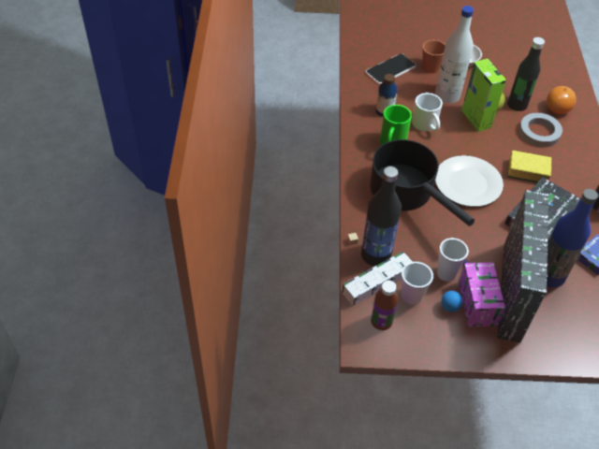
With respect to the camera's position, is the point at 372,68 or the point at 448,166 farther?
the point at 372,68

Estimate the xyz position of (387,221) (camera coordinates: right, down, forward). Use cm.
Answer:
(20.1, -0.7, 170.7)

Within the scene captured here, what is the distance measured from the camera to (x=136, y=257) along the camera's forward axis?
2.863m

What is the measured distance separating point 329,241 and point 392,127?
98.1 centimetres

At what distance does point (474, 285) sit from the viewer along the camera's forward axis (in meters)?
1.722

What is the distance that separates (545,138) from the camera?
82.92 inches

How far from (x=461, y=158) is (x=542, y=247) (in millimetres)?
497

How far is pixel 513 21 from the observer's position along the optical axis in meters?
2.481

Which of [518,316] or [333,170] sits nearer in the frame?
[518,316]

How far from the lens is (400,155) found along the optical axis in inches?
79.94

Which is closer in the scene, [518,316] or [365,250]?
[518,316]

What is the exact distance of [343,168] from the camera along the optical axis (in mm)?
2047

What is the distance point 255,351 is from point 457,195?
3.291 feet

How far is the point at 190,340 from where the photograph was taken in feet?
5.188

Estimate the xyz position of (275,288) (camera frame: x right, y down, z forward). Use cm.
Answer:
(-8.9, 23.8, 279.2)

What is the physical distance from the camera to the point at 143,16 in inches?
93.07

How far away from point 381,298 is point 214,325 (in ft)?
1.527
